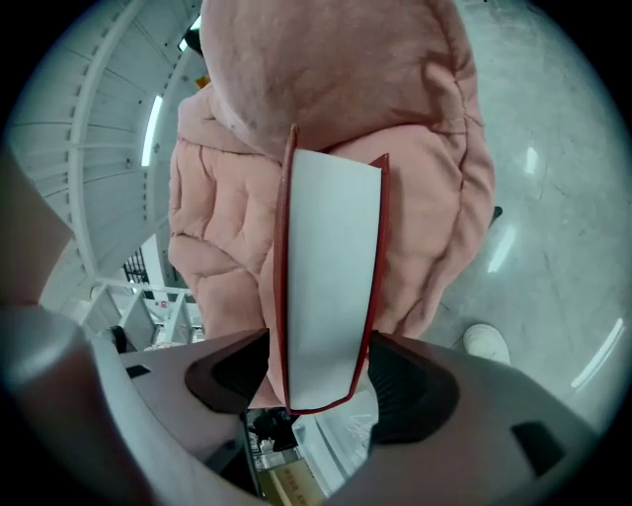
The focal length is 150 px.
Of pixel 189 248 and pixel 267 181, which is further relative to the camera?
pixel 189 248

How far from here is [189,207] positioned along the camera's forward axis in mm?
436

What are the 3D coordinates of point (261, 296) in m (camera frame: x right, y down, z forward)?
(-0.156, 0.112, 0.400)

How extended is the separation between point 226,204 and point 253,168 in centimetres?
16.7

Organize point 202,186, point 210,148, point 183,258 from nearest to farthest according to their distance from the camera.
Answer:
1. point 210,148
2. point 202,186
3. point 183,258

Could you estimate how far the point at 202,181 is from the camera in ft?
1.330

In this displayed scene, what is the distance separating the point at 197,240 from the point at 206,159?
1.011 feet

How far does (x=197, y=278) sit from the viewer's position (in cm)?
44.8

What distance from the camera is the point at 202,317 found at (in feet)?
1.218

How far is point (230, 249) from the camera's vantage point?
485 millimetres

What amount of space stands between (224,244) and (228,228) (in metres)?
0.062

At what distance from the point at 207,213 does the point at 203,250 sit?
0.453 ft

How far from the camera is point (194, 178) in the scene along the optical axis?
15.47 inches

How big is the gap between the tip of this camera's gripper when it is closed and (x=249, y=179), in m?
0.433

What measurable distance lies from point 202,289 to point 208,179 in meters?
0.371

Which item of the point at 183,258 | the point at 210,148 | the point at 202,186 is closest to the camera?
the point at 210,148

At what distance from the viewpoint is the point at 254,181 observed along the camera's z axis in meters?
0.379

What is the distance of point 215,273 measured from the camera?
0.466 meters

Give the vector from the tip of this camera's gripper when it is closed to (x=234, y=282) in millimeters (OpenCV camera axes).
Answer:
(-252, 25, 328)

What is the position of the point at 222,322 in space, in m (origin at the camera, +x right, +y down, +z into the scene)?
(-0.231, 0.160, 0.315)

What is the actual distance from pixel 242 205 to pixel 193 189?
0.209 meters

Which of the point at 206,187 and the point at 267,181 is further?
the point at 206,187

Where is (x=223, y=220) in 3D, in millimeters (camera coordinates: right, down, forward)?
(-324, -128, 465)

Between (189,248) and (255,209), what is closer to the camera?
(255,209)

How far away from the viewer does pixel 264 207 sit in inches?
15.92
